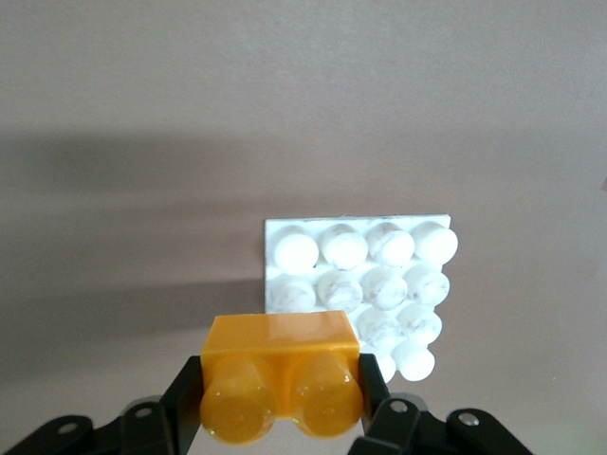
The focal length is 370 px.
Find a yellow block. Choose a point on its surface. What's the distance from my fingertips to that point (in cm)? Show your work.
Where the fingertips would meet: pixel (283, 370), depth ≈ 16.4 cm
Yellow block: pixel (280, 374), depth ≈ 14.0 cm
Ahead = object depth - fingertip depth = 14.0 - 16.4 = -2.4 cm
Right of the fingertips ≈ 0.0 cm
Down from the fingertips ≈ -0.7 cm
Distance = sqrt(ahead^2 + right^2 + down^2) = sqrt((-2.4)^2 + 0.0^2 + (-0.7)^2) = 2.5 cm
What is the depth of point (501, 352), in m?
0.32
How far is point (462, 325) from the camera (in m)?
0.30
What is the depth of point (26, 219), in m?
0.20
